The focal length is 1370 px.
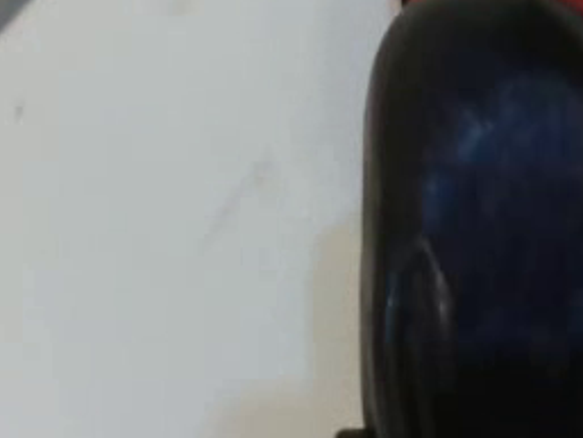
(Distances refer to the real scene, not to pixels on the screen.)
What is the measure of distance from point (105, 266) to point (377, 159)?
0.940 feet

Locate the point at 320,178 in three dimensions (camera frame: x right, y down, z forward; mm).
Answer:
(9, -13, 429)

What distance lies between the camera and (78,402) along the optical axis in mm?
435

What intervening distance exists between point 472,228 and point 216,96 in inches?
11.56

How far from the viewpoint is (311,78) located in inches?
17.19

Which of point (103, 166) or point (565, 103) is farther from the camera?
point (103, 166)

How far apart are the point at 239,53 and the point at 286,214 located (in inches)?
2.24

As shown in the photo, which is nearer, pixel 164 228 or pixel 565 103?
pixel 565 103

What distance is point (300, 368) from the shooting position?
1.368 ft

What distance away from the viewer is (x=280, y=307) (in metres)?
0.423

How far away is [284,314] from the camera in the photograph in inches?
16.62

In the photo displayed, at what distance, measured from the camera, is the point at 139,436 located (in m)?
0.427

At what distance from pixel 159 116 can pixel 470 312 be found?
302 mm

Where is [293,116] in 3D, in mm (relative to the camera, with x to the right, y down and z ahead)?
(1, -32, 436)

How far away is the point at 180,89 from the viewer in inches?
17.67

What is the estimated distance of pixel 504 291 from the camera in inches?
6.17

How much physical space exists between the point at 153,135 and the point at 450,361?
0.990 feet

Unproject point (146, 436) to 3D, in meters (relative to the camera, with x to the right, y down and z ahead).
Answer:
(-0.045, 0.068, 0.426)

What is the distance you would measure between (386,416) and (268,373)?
25.9 centimetres

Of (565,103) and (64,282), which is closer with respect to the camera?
(565,103)

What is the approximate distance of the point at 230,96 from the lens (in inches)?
17.45
